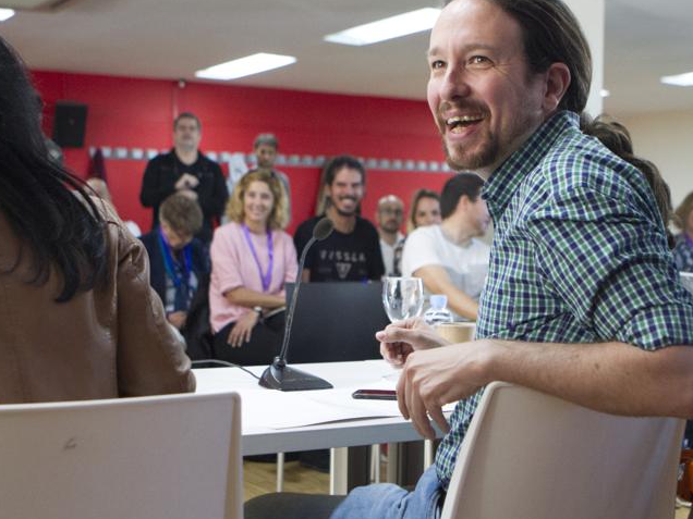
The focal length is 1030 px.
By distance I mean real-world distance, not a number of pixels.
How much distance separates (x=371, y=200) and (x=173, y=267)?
657cm

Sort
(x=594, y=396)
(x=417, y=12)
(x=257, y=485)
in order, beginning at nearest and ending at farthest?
(x=594, y=396)
(x=257, y=485)
(x=417, y=12)

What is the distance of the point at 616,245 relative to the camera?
1183 mm

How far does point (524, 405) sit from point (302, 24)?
21.8ft

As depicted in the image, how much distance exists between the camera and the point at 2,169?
1.41 meters

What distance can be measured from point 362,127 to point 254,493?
8.00m

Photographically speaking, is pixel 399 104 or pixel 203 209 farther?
pixel 399 104

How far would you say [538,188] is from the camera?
4.24 ft

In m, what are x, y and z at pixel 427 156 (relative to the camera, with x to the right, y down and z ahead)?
(0.99, -1.26, 12.45)

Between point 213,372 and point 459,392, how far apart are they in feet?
4.37

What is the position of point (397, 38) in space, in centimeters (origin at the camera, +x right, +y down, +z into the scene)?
(40, -173, 797)

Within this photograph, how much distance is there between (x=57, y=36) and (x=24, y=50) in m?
0.81

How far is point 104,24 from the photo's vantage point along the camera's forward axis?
7633 millimetres

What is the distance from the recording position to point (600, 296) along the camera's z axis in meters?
1.20

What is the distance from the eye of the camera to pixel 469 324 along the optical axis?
95.5 inches

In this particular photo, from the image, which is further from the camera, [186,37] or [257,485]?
[186,37]

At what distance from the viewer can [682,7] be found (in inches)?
259

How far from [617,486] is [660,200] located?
1291 millimetres

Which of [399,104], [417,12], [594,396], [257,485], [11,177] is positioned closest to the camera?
[594,396]

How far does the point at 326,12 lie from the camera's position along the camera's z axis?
705 cm

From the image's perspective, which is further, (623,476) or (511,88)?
(511,88)

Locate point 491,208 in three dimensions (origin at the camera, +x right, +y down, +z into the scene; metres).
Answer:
(0.21, -0.07, 1.49)

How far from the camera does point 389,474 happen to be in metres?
2.81
